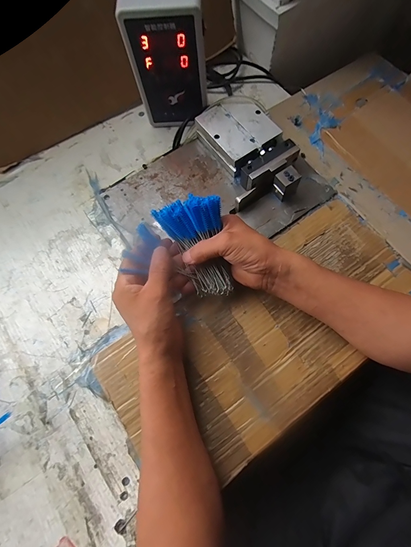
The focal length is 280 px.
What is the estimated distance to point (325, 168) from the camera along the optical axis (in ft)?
1.50

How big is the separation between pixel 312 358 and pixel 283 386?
0.05 m

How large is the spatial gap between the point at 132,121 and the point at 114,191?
0.16 m

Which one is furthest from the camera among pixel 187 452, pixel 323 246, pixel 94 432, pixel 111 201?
pixel 111 201

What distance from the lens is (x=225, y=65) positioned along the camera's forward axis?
54.6 cm

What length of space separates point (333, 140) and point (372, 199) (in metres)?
0.13

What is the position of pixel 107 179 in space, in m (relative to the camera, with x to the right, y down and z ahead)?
(-0.168, -0.163, 0.484)

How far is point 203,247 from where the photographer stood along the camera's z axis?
1.091 ft

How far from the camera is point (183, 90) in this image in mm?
447

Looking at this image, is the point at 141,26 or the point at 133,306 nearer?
the point at 133,306

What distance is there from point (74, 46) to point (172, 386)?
1.786ft

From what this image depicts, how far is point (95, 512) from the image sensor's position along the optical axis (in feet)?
1.09

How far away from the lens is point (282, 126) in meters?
0.49

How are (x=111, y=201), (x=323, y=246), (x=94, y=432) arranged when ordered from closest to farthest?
(x=94, y=432) → (x=323, y=246) → (x=111, y=201)

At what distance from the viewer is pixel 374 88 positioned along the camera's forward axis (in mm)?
516

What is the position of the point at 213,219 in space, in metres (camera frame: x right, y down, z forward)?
(0.010, -0.064, 0.334)

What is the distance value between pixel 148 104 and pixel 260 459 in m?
0.61

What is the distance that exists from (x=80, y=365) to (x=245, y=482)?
292mm

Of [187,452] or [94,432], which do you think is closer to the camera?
[187,452]

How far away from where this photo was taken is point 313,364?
1.192 feet

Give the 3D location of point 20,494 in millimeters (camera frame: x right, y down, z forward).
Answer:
(-220, 264, 340)

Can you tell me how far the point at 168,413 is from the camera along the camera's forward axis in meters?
0.30

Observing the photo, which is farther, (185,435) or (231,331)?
(231,331)
